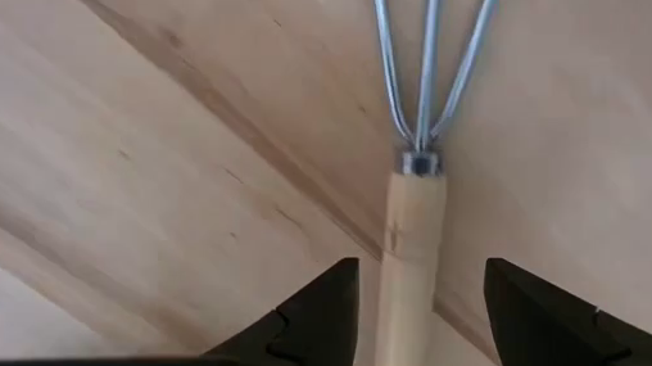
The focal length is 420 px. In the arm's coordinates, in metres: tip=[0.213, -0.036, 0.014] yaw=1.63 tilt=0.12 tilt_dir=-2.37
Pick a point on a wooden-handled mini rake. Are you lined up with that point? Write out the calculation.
Wooden-handled mini rake: pixel (410, 251)
Where the gripper would land: (425, 259)
Gap right in the picture ≈ -0.005 m
Gap up in the picture ≈ 0.002 m
Picture right, in the arm's axes = (cos(yaw), sin(yaw)) = (cos(1.63), sin(1.63)) = (-0.059, 0.998)
Picture up, in the arm's axes = (-sin(yaw), cos(yaw)) = (-0.998, -0.059)
Move = gap right × picture right + gap up × picture up = -0.005 × (-0.059, 0.998) + 0.002 × (-0.998, -0.059) = (-0.002, -0.005) m
New position = tip + move = (0.213, -0.036) + (-0.002, -0.005) = (0.211, -0.041) m
Length of the move = √((-0.002)² + (-0.005)²) = 0.005 m
Lined up (within 0.02 m)? 0.005 < 0.02, so yes
